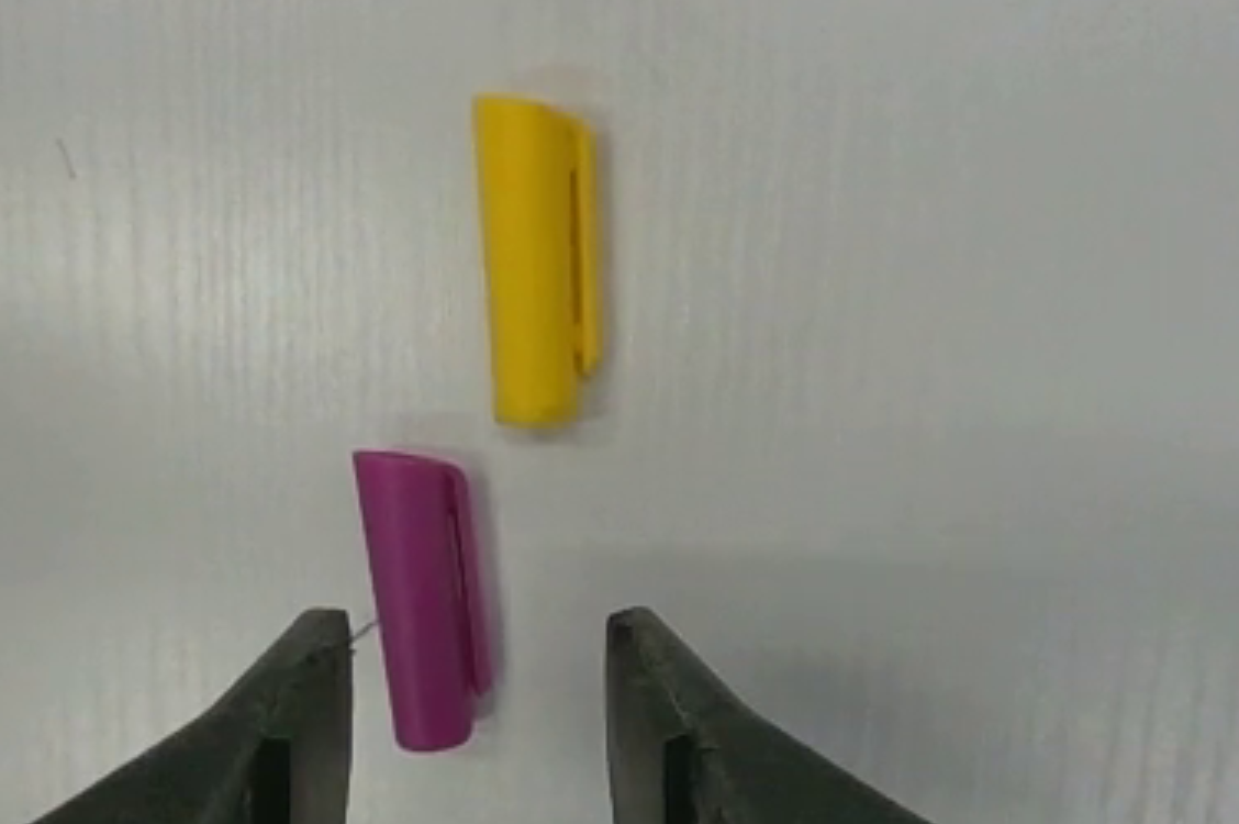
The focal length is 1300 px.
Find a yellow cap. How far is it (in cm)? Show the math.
Location: (535, 149)
Edges: (531, 103), (554, 422)
Span in pixels = sqrt((554 - 531)^2 + (422 - 103)^2) = 320 px
True span: about 4.0 cm
Distance from the camera = focal length * true span / span in pixels = 1300 * 4.0 / 320 = 16.2 cm
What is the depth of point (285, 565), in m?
0.187
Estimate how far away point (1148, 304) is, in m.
0.152
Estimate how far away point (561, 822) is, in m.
0.182
